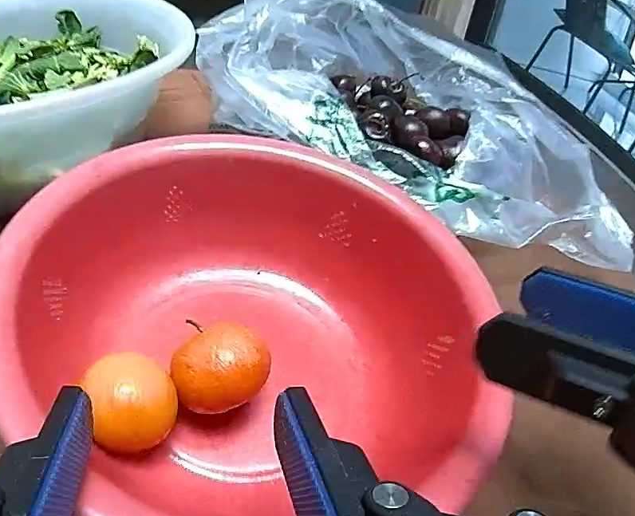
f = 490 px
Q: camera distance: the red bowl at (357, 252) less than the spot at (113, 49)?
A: Yes.
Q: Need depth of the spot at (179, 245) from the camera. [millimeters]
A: 232 millimeters or so.
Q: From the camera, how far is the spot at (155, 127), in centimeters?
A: It's roughly 33.2 centimeters from the lens.
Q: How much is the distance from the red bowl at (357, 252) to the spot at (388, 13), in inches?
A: That's roughly 6.9 inches.
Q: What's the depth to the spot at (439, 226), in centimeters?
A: 22.4 centimeters, roughly.
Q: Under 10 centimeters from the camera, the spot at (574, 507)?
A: No.
